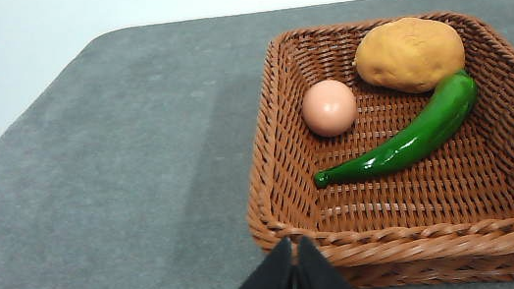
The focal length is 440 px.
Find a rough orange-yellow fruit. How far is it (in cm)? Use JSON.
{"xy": [410, 54], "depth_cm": 36.8}
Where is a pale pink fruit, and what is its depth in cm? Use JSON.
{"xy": [329, 108], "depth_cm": 33.7}
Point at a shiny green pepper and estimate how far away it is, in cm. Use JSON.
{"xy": [405, 142], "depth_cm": 31.0}
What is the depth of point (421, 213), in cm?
28.1
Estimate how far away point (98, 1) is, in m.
0.675
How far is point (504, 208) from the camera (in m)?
0.279
